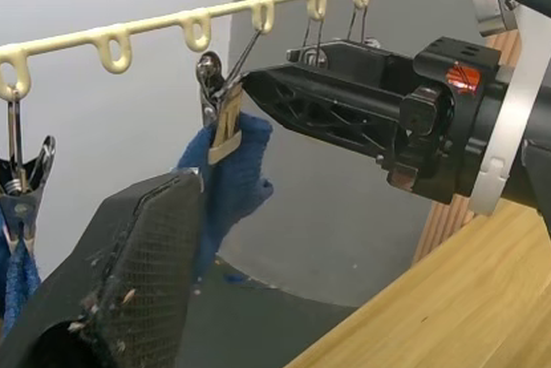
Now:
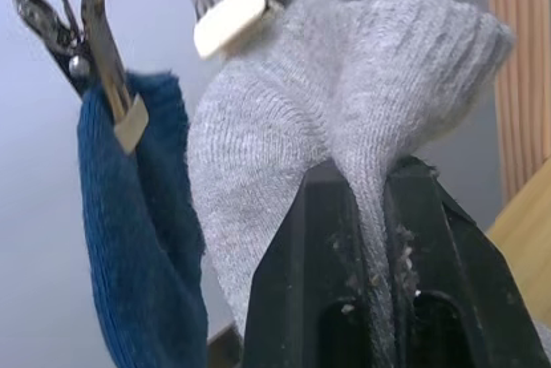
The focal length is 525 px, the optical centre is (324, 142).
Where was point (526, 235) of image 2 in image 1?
[440, 278]
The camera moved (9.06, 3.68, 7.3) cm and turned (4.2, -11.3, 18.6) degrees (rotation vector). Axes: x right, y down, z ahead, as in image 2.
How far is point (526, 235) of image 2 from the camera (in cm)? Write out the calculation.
Same point in image 1: (440, 278)
Lens distortion: small
Corrected for the turn = (440, 278) rotated by (-4.2, 11.3, -18.6) degrees = (606, 265)
Shift in x = 606 - 526 = 80 px
Pixels from centre = 606 - 324 = 282 px
Depth = (focal length × move right - pixels from centre × move ahead) / shift = (525 × 9.06 - 282 × 7.3) / 80 = (4756.5 - 2058.6) / 80 = 2697.9 / 80 = 33.7 cm
